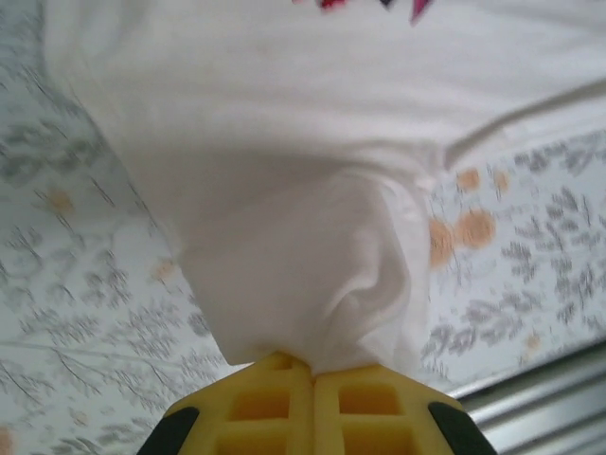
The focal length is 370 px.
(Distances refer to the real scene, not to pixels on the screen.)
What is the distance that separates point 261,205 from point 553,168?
227 millimetres

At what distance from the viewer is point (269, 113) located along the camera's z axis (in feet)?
0.824

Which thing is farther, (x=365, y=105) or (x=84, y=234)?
(x=365, y=105)

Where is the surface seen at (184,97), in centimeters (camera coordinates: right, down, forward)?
(-8.1, -8.7, 24.4)

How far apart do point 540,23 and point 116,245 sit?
13.73 inches

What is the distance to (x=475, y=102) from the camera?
0.272 m

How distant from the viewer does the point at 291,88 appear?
254mm

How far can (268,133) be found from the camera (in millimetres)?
251

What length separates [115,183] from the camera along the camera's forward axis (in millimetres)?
239

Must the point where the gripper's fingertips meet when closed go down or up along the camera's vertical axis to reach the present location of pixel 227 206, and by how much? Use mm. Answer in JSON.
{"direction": "up", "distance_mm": 49}

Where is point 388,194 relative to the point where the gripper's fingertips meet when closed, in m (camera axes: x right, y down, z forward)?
(0.055, -0.057, 0.161)

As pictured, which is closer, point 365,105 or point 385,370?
point 385,370

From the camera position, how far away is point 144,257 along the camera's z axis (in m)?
0.242

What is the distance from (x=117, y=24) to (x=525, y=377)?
387mm

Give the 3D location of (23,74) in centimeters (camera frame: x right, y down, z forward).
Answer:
(-17.8, -9.7, 23.0)

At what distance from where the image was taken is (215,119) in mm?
246

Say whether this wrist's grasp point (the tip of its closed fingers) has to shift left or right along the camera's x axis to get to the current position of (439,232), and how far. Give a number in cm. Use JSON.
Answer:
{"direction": "right", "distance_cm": 9.6}

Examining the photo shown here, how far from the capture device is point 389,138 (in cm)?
26.3

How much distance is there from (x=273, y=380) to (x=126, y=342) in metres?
0.208

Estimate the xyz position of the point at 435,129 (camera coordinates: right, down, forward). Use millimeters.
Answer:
(94, -72, 268)

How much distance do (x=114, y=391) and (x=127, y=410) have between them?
16 millimetres

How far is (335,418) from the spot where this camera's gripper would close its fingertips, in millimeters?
32

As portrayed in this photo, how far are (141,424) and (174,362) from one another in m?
0.046

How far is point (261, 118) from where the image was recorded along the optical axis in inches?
9.85
